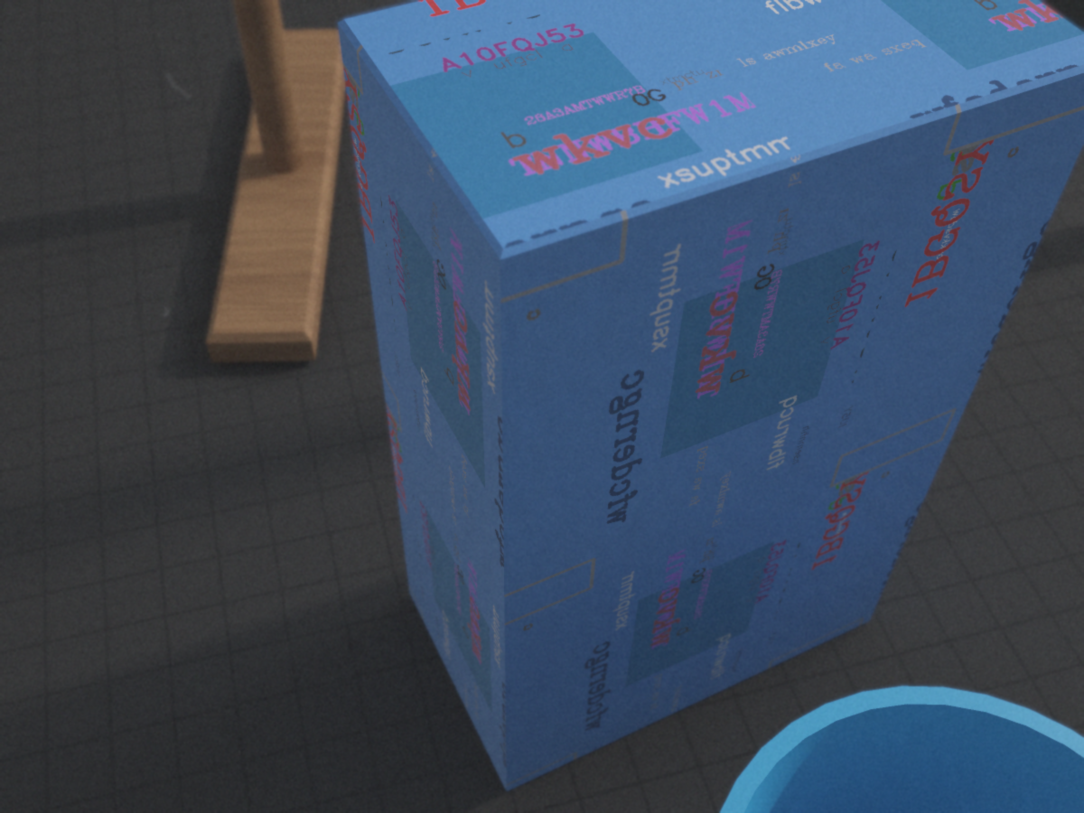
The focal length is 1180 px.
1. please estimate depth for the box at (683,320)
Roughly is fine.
168 millimetres, roughly.
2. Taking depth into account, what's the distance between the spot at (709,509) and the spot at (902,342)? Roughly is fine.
About 44 millimetres, straight-line.
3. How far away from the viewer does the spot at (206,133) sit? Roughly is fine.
418 millimetres from the camera.
